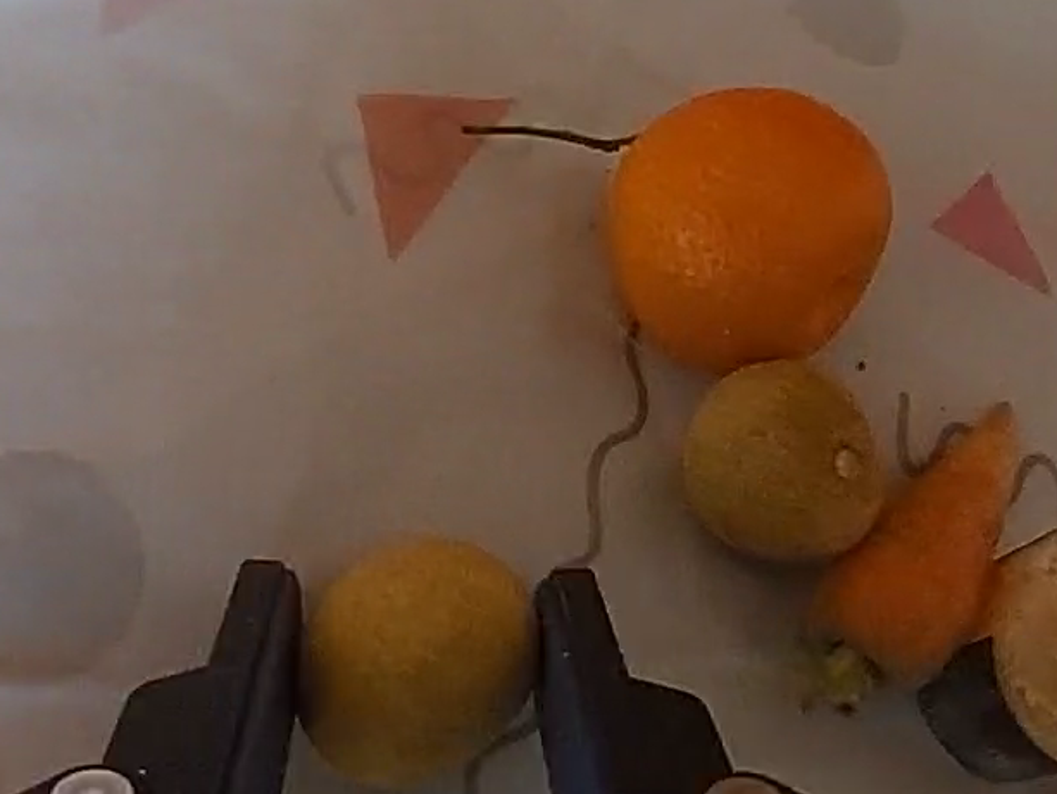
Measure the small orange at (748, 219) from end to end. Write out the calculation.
Physical span ≈ 3.5 cm
Opposite edges: (724, 91), (775, 359)
Span in the image = sqrt((775 - 724)^2 + (359 - 91)^2) = 273 px
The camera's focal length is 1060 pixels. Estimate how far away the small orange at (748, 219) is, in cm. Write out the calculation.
Distance from the camera = focal length * physical span / span in the image = 1060 * 3.5 / 273 = 13.6 cm
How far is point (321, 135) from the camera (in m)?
0.16
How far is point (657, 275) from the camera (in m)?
0.13
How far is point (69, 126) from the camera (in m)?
0.15
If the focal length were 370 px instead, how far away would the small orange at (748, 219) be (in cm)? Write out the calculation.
Distance from the camera = focal length * physical span / span in the image = 370 * 3.5 / 273 = 4.7 cm
